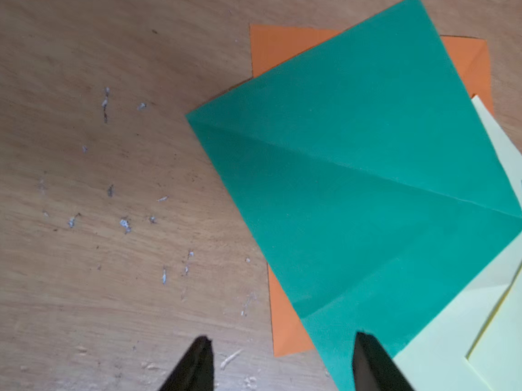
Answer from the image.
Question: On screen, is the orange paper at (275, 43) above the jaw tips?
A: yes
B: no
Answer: A

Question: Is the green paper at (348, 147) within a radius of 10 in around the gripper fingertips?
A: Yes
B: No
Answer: A

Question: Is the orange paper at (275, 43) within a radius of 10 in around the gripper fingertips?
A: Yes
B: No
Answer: A

